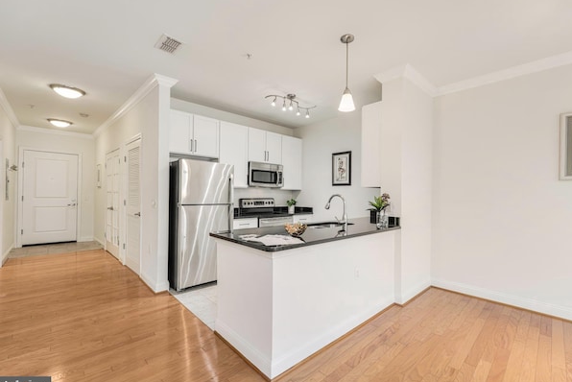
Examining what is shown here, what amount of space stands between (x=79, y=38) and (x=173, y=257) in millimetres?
2428

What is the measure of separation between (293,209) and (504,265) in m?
3.33

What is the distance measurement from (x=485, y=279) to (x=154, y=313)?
3686 millimetres

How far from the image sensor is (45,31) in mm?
2360

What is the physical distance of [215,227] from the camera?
3.61 m

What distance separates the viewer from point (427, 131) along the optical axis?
11.2 feet

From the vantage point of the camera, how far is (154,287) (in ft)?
10.9

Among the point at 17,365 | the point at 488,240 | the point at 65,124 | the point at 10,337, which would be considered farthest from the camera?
the point at 65,124

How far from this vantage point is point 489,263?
3.05 m

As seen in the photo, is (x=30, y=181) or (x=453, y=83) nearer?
(x=453, y=83)

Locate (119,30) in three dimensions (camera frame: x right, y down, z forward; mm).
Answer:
(-1411, -1364, 2332)

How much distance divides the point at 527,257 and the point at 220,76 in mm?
3949

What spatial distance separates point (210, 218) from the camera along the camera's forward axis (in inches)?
140

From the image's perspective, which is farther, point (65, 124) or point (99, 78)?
point (65, 124)

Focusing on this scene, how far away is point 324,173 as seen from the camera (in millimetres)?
4906

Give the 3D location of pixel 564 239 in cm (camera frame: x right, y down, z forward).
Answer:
(277, 48, 260)

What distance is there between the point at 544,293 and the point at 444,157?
1.75 meters

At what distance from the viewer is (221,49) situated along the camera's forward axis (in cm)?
260

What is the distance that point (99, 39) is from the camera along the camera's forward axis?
8.16 ft

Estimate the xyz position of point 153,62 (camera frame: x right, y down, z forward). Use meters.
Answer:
(-1.41, -1.36, 2.90)

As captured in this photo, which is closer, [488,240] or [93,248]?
[488,240]

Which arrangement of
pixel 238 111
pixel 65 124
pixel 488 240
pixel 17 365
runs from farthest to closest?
pixel 65 124 > pixel 238 111 > pixel 488 240 > pixel 17 365

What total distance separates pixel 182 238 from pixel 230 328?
149cm
